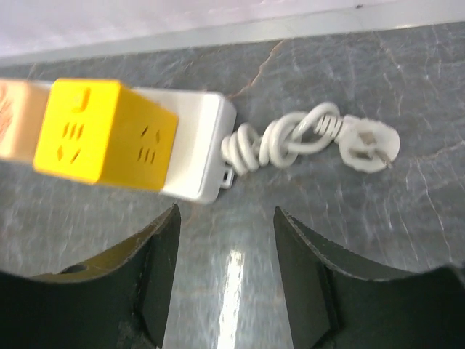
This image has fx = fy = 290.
- the yellow block at [105, 134] horizontal side vs hand: left
- fingers to the yellow block at [105, 134] forward along the gripper's pointing direction (centimetres): 3.7
